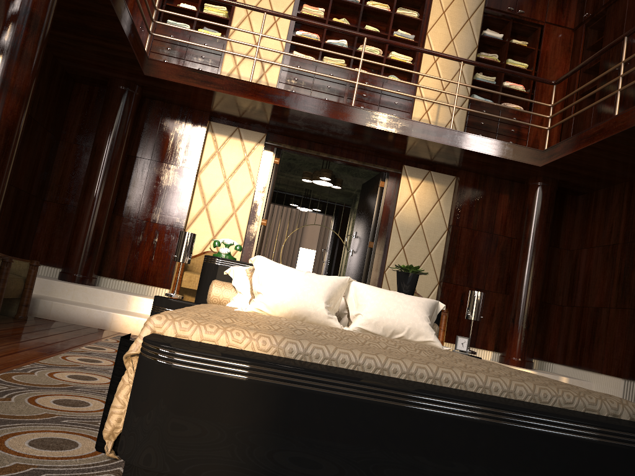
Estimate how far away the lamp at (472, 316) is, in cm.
343.5
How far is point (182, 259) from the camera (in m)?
3.16
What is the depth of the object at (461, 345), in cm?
328.5
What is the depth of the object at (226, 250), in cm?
349.7
